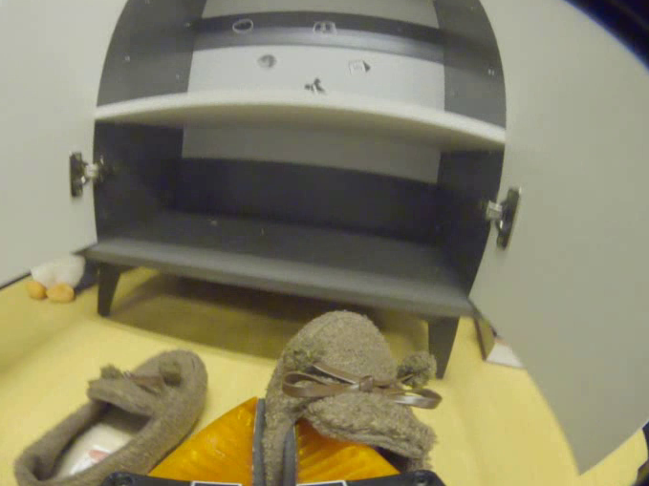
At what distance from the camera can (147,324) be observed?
35.5cm

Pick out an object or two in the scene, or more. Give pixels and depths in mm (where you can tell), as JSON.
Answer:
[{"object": "held shoe", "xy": [350, 379]}, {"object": "shoe cabinet", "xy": [315, 102], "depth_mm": 253}, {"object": "white stuffed toy", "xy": [57, 274], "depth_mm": 354}]

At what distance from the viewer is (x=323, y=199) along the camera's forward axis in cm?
54.9

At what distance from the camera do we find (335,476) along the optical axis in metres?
0.07

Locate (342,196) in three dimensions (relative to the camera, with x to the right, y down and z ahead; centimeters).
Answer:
(3.4, -9.6, 54.5)

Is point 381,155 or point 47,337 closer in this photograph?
point 47,337

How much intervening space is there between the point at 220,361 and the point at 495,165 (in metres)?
0.39

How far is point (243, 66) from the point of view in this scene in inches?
19.11

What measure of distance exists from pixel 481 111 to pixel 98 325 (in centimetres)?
61.8

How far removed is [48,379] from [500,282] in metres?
0.48

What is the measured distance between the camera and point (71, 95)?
22.2 cm

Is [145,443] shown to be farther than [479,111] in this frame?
No

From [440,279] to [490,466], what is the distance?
0.809 ft

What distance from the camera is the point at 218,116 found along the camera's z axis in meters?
0.35

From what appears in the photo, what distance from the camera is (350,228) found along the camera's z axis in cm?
53.1

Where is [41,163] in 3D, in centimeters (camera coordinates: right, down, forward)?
(-28.8, -11.3, 20.9)

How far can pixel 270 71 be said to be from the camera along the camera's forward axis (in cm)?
48.8

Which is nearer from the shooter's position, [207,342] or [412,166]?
[207,342]
